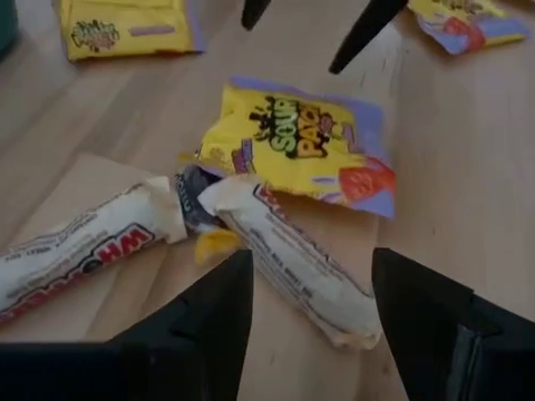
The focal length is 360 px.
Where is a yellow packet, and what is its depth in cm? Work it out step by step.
Pixel: (110, 28)
Edge pixels: (61, 30), (198, 30)
Span in the image = 198 - 61 = 137 px
Real span ~ 7.2 cm
Distance from the camera = focal length * real span / span in the image = 360 * 7.2 / 137 = 18.9 cm
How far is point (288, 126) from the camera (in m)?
0.160
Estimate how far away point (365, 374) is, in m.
0.124
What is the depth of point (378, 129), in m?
0.180
